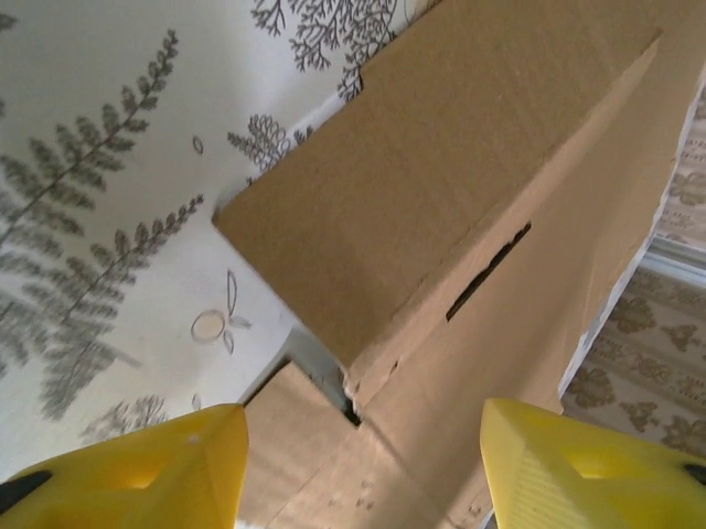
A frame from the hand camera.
The z-distance from the camera to pixel (118, 89) is 66 millimeters.
The z-distance from the camera to pixel (203, 487) is 70 millimeters.
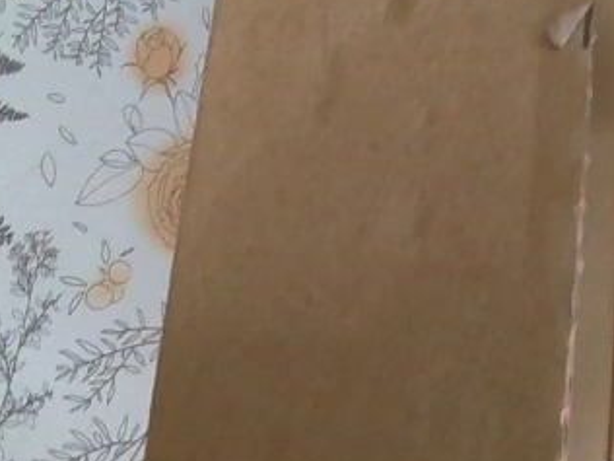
The z-distance from the camera to pixel (581, 14) is 82 millimeters.
The z-distance from the camera to pixel (80, 366) is 254 millimeters.
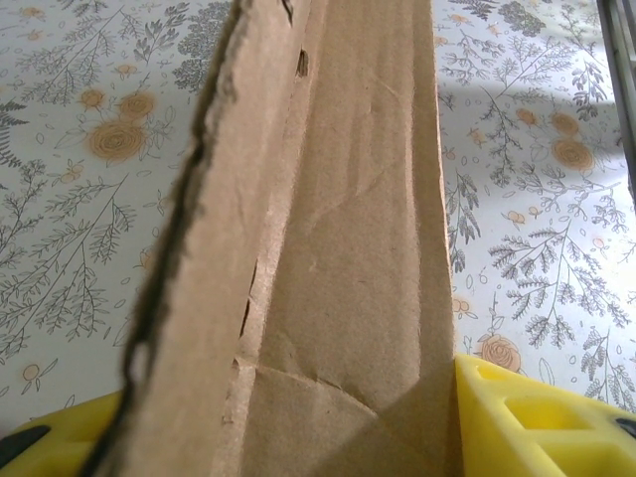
The z-distance from the camera to pixel (506, 87) is 396 millimeters.
The z-distance from the camera to pixel (350, 368) is 85 millimeters.
